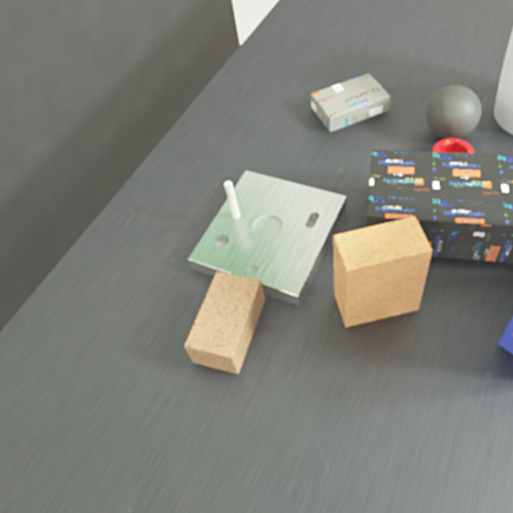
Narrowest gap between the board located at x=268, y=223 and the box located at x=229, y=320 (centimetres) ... 0.5
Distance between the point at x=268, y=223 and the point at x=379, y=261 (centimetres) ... 16.1
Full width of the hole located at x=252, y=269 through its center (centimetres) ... 1.0
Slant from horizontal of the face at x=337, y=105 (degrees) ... 0
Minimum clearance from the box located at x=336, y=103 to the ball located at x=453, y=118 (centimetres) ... 4.8
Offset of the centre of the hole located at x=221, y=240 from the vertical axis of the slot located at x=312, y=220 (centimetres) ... 9.1
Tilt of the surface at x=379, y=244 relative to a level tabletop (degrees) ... 0
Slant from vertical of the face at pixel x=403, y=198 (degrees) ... 90
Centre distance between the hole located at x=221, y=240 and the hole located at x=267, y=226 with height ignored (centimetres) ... 4.7
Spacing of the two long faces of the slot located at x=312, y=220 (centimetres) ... 0.9
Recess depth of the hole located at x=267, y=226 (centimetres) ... 0.4
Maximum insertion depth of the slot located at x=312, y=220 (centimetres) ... 1.1
